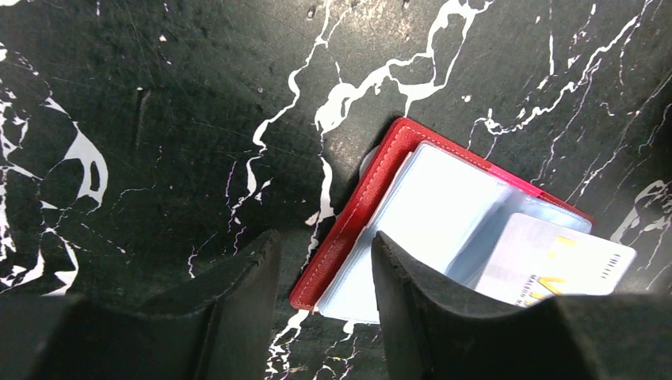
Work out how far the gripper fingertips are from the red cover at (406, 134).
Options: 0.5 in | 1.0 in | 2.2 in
2.2 in
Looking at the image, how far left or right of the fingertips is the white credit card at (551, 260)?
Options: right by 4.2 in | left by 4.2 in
right by 4.2 in
